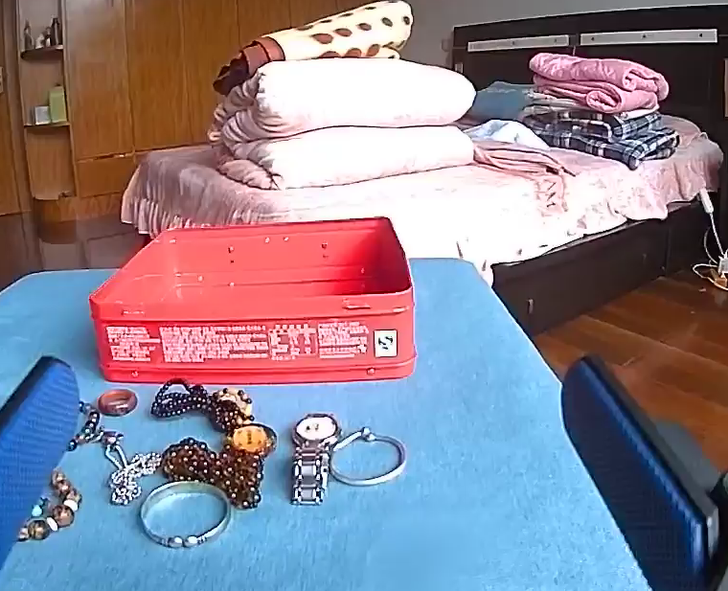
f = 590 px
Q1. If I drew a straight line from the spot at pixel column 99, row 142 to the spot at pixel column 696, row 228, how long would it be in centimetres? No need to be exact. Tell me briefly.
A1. approx 325 cm

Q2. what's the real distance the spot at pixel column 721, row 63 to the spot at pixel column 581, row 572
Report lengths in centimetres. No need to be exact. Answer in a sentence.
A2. I'd say 253 cm.

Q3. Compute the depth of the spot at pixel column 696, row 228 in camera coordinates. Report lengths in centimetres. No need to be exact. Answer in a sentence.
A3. That's 198 cm.

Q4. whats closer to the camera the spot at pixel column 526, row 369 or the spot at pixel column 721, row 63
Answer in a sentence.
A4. The nearer one is the spot at pixel column 526, row 369.

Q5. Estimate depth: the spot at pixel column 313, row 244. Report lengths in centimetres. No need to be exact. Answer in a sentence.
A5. I'd say 63 cm.

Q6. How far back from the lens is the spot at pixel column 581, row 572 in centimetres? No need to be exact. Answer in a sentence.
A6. That's 24 cm.

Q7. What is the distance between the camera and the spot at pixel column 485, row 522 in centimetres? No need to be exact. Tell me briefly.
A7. 29 cm or so.

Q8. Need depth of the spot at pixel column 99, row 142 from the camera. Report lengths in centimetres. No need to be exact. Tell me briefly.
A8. Close to 327 cm.

